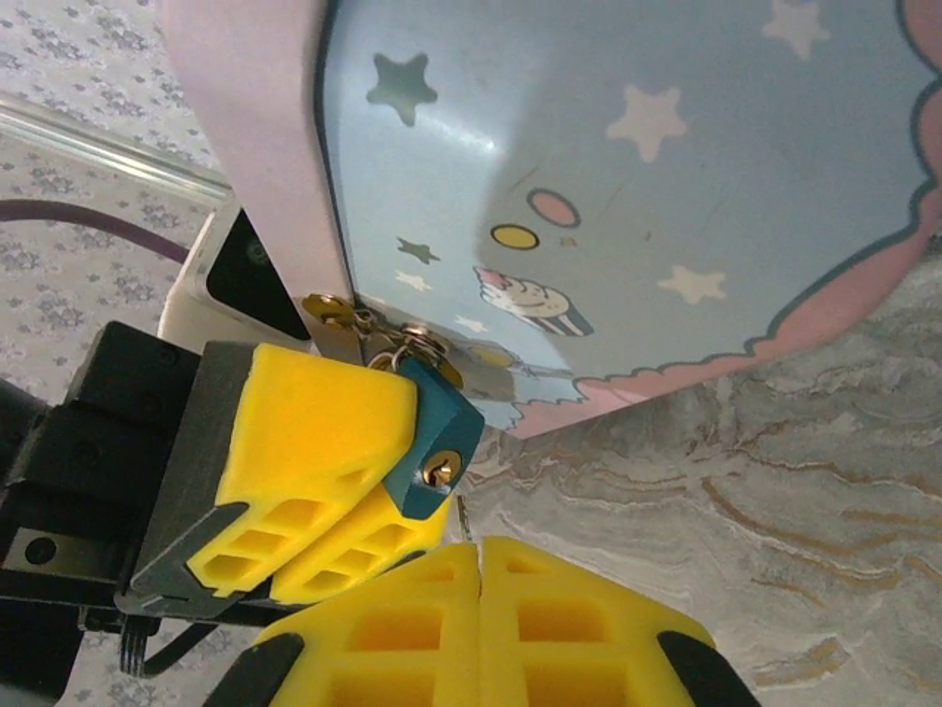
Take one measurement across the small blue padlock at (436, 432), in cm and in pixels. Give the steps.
Real span ~ 2.8 cm
Endpoints: (426, 517), (443, 377)
Span in the image = sqrt((443 - 426)**2 + (517 - 377)**2) = 141 px
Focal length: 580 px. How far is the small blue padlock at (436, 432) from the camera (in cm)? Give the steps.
Distance from the camera = focal length * real span / span in the image = 580 * 2.8 / 141 = 11.5 cm
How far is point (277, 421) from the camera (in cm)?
11.1
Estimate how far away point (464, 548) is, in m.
0.087
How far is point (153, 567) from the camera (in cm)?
11.8
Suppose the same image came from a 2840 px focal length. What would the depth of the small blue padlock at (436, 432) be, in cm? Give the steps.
Distance from the camera = focal length * real span / span in the image = 2840 * 2.8 / 141 = 56.4 cm
